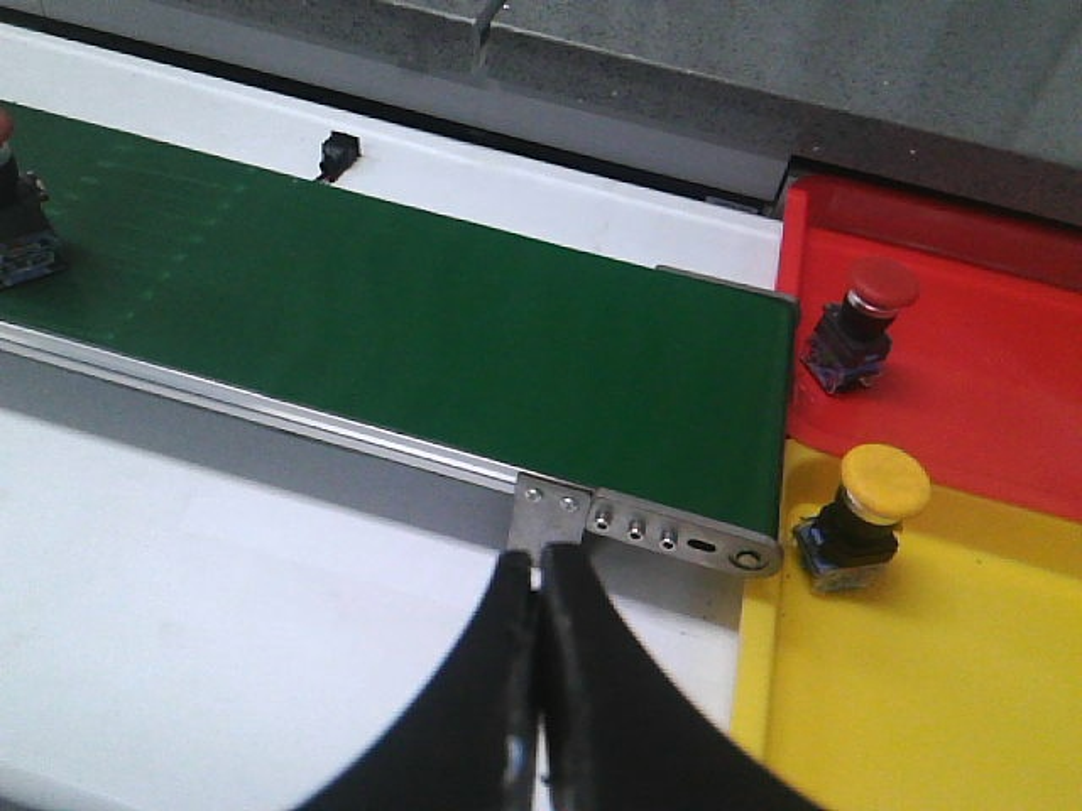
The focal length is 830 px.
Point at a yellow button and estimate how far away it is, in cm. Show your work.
Pixel: (888, 485)
Edge pixels: (870, 444), (901, 519)
Apparent span = √((901 − 870)² + (519 − 444)²) = 81 px
Real span ≈ 3.5 cm
Distance = focal length × real span / apparent span = 830 × 3.5 / 81 = 35.9 cm
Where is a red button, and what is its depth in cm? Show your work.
Pixel: (881, 279)
Edge pixels: (851, 283), (917, 283)
Apparent span = 917 − 851 = 66 px
Real span ≈ 3.4 cm
Distance = focal length × real span / apparent span = 830 × 3.4 / 66 = 42.8 cm
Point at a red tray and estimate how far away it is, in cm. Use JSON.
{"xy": [978, 389], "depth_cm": 50.3}
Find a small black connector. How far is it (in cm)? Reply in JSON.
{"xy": [340, 147], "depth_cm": 58.6}
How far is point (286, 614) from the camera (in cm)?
36.9
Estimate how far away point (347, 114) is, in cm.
63.3
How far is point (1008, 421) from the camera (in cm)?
48.7
